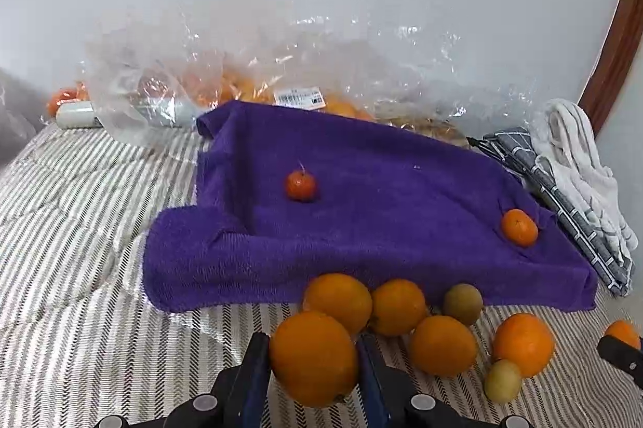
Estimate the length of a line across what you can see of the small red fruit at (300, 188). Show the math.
Actual size ≈ 2.4 cm
Opposite edges: (298, 169), (303, 201)
Size in pixels = √((303 - 298)² + (201 - 169)²) = 32 px
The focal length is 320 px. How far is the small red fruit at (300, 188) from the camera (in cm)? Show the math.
Depth = focal length · actual size / size in pixels = 320 · 2.4 / 32 = 24.0 cm
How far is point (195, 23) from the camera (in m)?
0.32
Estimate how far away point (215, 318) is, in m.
0.16
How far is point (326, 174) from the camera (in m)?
0.27
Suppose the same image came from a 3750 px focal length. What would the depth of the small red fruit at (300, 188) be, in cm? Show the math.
Depth = focal length · actual size / size in pixels = 3750 · 2.4 / 32 = 281.2 cm
